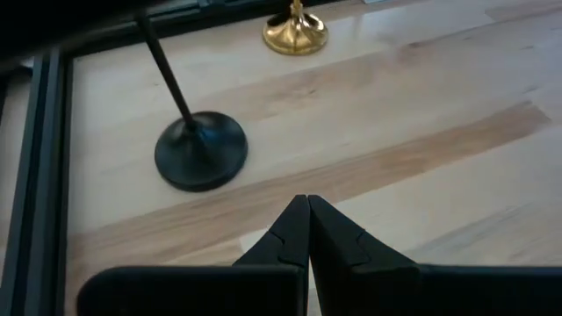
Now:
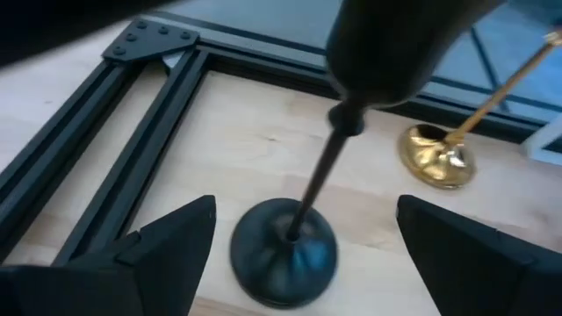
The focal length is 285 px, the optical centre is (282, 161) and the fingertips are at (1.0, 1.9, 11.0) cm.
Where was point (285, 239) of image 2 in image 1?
[187, 131]
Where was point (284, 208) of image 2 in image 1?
[180, 119]
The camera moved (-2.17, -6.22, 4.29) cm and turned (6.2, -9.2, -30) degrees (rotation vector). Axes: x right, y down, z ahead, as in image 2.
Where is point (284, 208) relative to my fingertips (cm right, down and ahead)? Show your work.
Match in image 1: (180, 119)
Lens distortion: small
Without the rotation = (180, 119) rotated by (-6.2, 9.2, 30) degrees = (253, 118)
Disparity in y = 118 - 208 = -90 px
Pixels from centre = 118 - 161 = -43 px
Depth = (focal length × move down - pixels from centre × move ahead) / disparity = (285 × (-6.22) - (-43) × 4.29) / (-90) = (-1772.7 - (-184.47)) / (-90) = -1588.23 / (-90) = 17.6 cm
Right of the camera = (x - centre x) × depth / focal length = (284 - 282) × 17.6 / 285 = 0.1 cm
Down from the camera = (y - centre y) × depth / focal length = (208 - 161) × 17.6 / 285 = 2.9 cm
From the fingertips = (right, down, depth) - fingertips = (0.1, 2.9, 17.6) - (1.0, 1.9, 11.0) = (-0.9, 1.0, 6.6) cm
Would the fingertips close on that exact spot? no
